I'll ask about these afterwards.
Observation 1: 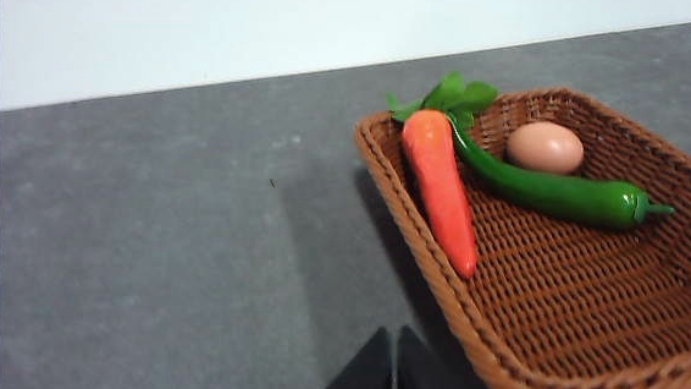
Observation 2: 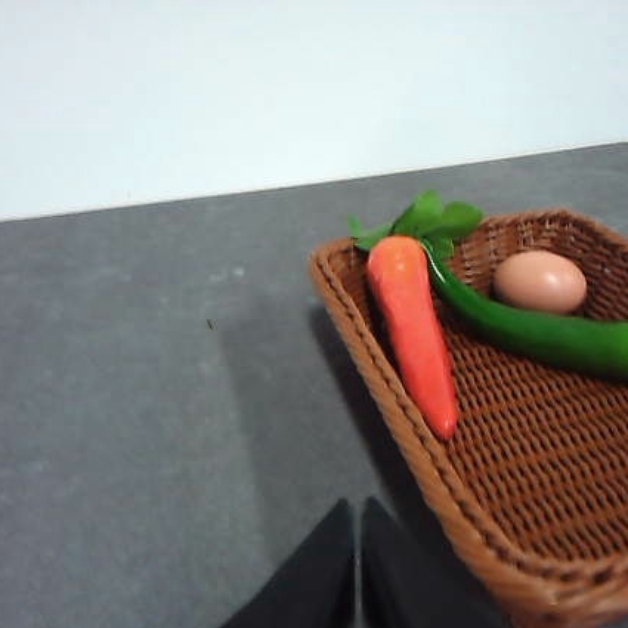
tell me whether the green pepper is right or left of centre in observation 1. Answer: right
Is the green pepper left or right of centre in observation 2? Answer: right
